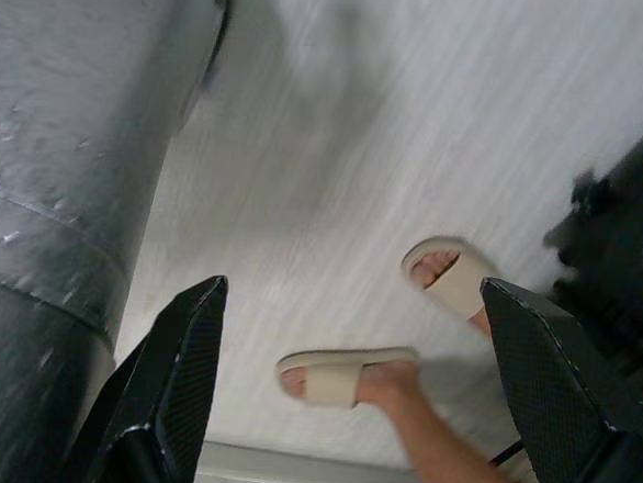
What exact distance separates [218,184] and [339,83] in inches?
7.69

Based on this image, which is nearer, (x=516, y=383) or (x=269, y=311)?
(x=516, y=383)

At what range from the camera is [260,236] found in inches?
24.12

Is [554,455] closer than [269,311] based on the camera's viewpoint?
Yes

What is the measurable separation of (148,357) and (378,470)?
952 mm

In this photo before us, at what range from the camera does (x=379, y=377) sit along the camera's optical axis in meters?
0.712

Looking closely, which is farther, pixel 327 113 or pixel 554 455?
pixel 327 113

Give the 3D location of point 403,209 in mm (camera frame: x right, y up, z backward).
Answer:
(115, 46, -624)

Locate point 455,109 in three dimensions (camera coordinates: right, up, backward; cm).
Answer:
(17.1, 16.8, -56.4)

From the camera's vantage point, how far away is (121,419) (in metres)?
0.067

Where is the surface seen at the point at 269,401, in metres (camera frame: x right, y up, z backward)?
(-0.090, -0.276, -0.772)

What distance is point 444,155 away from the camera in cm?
59.3

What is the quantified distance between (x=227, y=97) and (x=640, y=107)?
1.799 ft

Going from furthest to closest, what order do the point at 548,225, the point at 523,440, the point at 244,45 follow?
the point at 548,225, the point at 244,45, the point at 523,440

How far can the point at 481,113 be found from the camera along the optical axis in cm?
57.1

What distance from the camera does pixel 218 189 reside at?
569 millimetres

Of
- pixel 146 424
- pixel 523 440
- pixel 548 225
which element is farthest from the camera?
pixel 548 225

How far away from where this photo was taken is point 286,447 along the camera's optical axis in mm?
839

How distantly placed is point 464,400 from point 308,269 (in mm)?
427

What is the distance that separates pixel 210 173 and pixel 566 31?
46.9 centimetres

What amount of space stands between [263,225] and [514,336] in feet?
1.715

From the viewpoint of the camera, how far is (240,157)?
1.810 feet

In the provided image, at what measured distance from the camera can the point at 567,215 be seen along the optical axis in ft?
2.206
